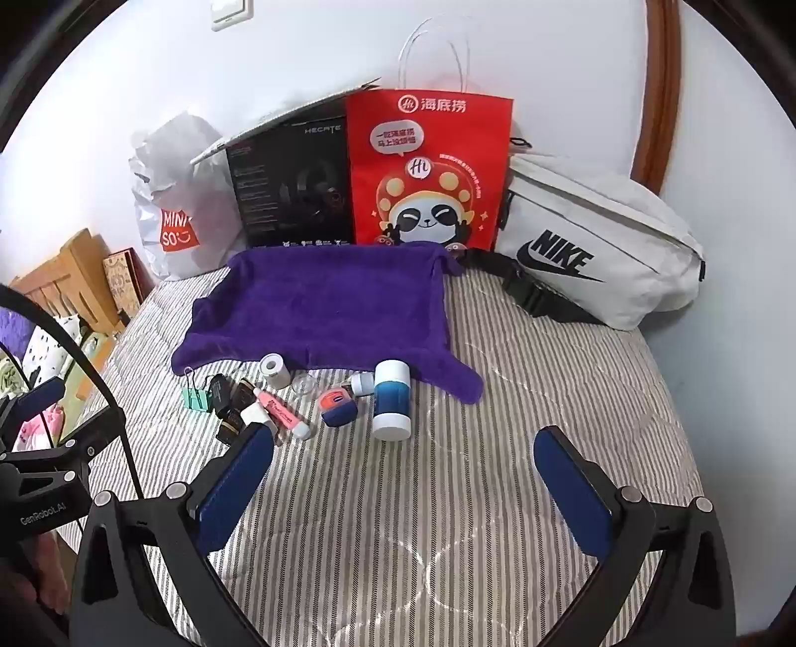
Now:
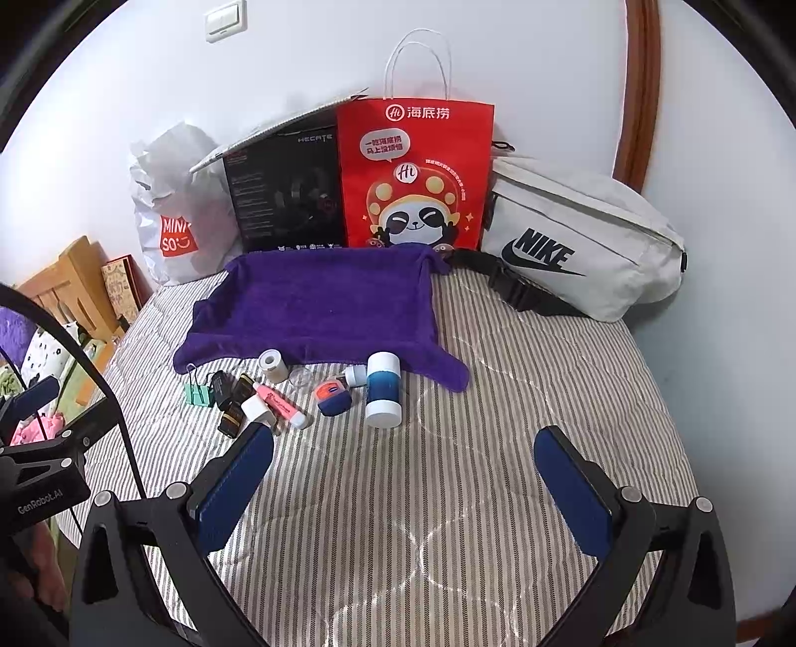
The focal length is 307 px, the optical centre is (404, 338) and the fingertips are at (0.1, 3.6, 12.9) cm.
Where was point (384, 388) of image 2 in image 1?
[393, 399]
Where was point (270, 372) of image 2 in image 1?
[271, 378]
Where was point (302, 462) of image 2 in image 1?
[304, 476]
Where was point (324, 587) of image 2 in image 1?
[326, 605]
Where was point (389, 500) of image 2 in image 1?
[396, 518]
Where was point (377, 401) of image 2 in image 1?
[385, 414]
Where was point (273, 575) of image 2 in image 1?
[274, 592]
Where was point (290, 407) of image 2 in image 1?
[292, 416]
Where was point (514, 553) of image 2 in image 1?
[523, 574]
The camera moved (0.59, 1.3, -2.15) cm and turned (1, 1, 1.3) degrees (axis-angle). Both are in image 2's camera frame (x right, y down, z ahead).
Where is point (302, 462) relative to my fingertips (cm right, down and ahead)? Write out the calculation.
Same point in image 1: (304, 476)
Lens distortion: too large to triangulate
Estimated depth ≈ 27.6 cm
Right of the camera ≈ -10.2 cm
Down from the camera ≈ 12.4 cm
From the fingertips = (right, down, depth) − fingertips = (-10.2, 12.4, 27.6) − (0.1, 3.6, 12.9) = (-10.3, 8.8, 14.7) cm
Is that point where the fingertips would close? no
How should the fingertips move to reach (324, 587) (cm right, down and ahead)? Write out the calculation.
Same point in image 1: (326, 605)
Lens distortion: too large to triangulate
Estimated depth ≈ 19.0 cm
Right of the camera ≈ -6.8 cm
Down from the camera ≈ 21.2 cm
From the fingertips = (right, down, depth) − fingertips = (-6.8, 21.2, 19.0) − (0.1, 3.6, 12.9) = (-6.9, 17.6, 6.1) cm
Is that point where the fingertips would close? no
